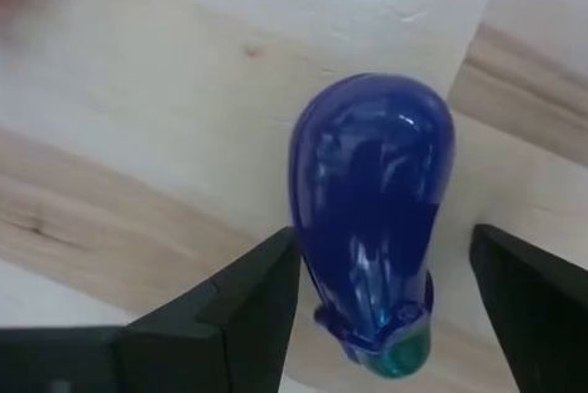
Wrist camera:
What three-part shift, in the hand's frame, reaches the glossy purple eggplant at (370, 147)? (in cm)
=> Left 1 centimeter, up 3 centimeters, back 1 centimeter.
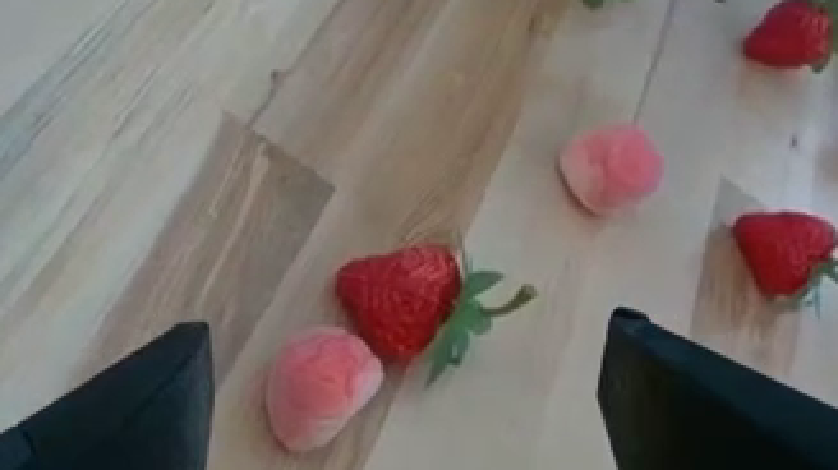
What three-part shift, in the hand's frame, reaches the red strawberry at (803, 34)? (in cm)
=> Right 20 centimeters, up 0 centimeters, forward 28 centimeters.
